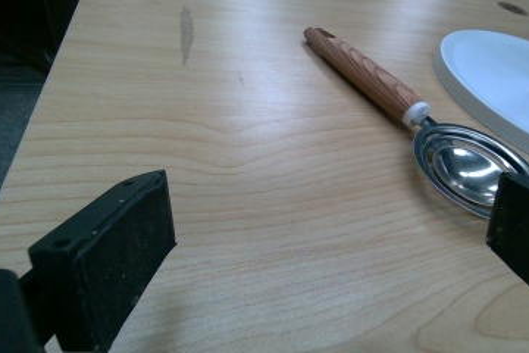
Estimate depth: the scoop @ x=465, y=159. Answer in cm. 17.7 cm
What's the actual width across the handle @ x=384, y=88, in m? 0.018 m
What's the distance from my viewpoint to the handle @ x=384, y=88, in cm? 20.3 cm
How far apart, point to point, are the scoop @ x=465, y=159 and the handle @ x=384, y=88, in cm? 6.5 cm
